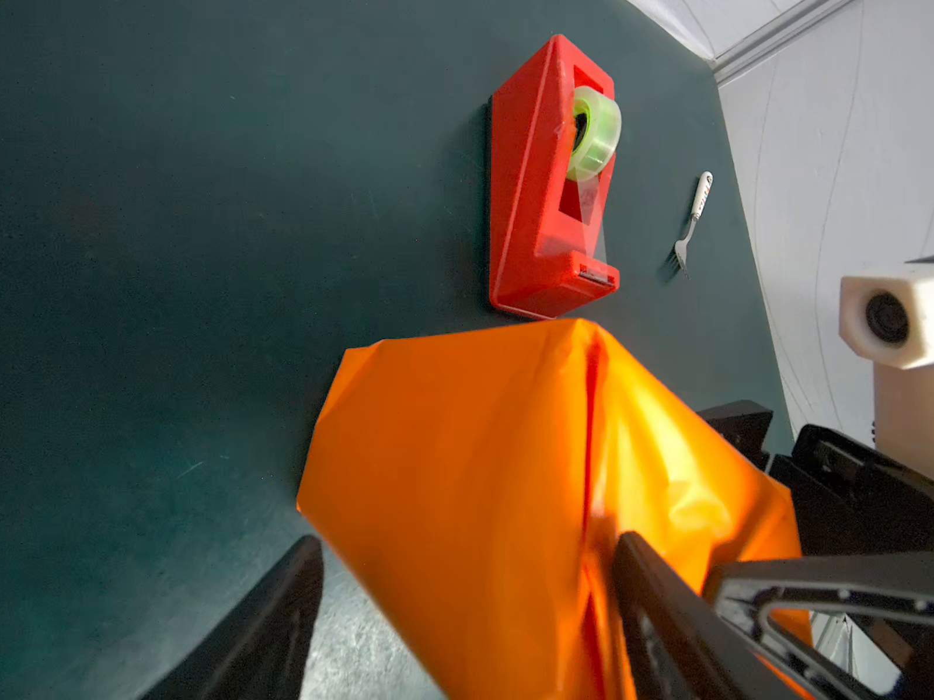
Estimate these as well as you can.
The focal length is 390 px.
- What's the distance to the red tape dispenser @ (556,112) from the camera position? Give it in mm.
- 230mm.
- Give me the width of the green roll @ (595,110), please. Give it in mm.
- 24mm.
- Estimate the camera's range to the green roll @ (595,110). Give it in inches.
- 8.8in.
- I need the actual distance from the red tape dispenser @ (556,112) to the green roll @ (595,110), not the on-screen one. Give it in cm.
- 2.2cm.
